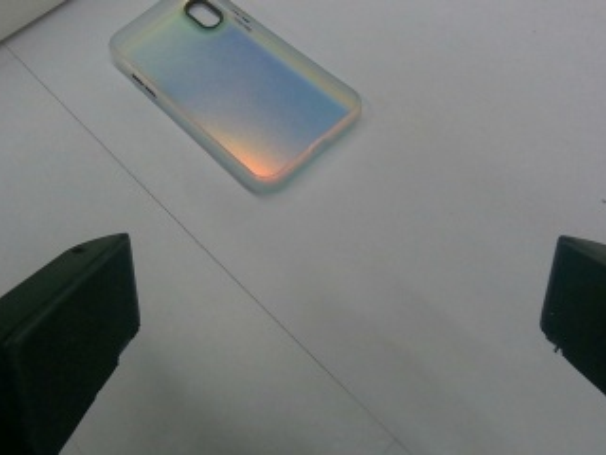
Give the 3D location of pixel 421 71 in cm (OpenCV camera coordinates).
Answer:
(6.6, -8.7, 22.9)

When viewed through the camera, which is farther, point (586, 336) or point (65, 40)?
point (65, 40)

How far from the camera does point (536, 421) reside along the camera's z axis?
0.516ft

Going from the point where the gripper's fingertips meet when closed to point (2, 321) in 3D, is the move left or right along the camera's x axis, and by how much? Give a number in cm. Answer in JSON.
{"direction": "left", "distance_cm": 5.2}

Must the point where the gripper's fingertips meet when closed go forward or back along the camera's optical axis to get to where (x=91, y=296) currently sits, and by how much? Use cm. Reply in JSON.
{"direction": "back", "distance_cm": 3.9}

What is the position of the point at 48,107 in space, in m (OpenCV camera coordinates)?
(-0.148, -0.070, 0.237)

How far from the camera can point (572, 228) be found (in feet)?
0.611

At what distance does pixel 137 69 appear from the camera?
242 millimetres

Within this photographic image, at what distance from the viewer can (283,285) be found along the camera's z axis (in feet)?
0.610

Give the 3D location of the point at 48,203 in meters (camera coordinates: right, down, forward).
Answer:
(-0.132, -0.012, 0.212)

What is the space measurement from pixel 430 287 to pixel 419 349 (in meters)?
0.028

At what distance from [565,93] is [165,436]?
0.253 metres

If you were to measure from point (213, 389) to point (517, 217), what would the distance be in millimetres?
156

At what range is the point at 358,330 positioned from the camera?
176 millimetres

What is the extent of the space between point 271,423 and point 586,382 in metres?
0.125

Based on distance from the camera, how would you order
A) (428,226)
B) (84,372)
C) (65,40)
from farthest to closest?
(65,40)
(428,226)
(84,372)

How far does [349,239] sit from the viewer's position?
0.192 metres

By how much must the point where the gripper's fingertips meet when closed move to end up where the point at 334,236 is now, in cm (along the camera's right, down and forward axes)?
(0.6, -0.2, 8.1)

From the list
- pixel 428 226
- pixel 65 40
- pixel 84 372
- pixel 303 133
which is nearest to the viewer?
pixel 84 372

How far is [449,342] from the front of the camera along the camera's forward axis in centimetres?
17.1

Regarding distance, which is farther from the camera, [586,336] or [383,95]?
[383,95]

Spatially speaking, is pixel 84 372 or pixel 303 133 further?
pixel 303 133

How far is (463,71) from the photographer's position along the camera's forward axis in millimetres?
226

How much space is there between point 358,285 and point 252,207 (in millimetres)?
64

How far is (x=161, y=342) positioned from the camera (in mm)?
180

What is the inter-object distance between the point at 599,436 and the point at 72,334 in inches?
7.19

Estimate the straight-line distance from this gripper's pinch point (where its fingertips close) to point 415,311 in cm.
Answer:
8.2
